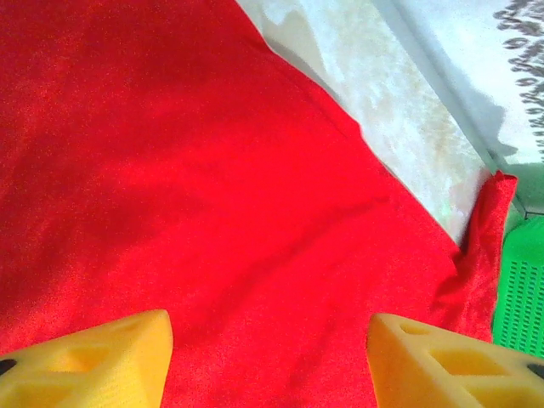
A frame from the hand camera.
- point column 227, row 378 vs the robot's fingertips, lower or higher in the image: Lower
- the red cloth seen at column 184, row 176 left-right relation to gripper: Left
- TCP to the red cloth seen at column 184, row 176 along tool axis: 4 centimetres
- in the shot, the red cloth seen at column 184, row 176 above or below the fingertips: Above
